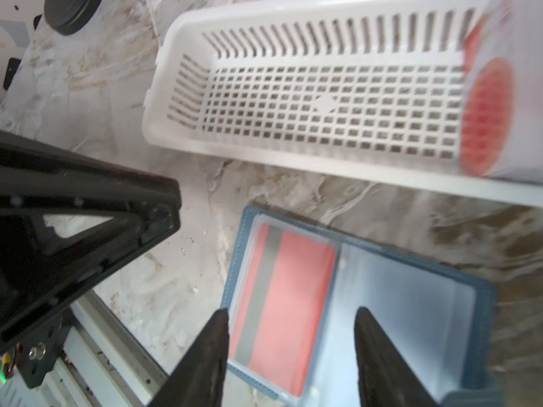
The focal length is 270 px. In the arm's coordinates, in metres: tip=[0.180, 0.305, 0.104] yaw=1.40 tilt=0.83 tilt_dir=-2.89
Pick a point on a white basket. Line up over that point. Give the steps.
White basket: pixel (319, 82)
Spot straight below the gripper: (342, 292)
Offset right in the image ~ -0.009 m
Offset up in the image ~ 0.135 m
Image right, in the arm's axes = (cos(yaw), sin(yaw)) = (cos(1.40), sin(1.40)) = (0.170, 0.985)
Image up, in the arm's axes = (-sin(yaw), cos(yaw)) = (-0.985, 0.170)
Move = offset right * image right + offset up * image up = -0.009 * (0.170, 0.985) + 0.135 * (-0.985, 0.170) = (-0.135, 0.014) m
Goal = tip + move = (0.180, 0.305) + (-0.135, 0.014) = (0.045, 0.319) m
Length of the move = sqrt((-0.135)**2 + 0.014**2) = 0.136 m
Already lined up (within 0.02 m)? 0.136 >= 0.02, so no
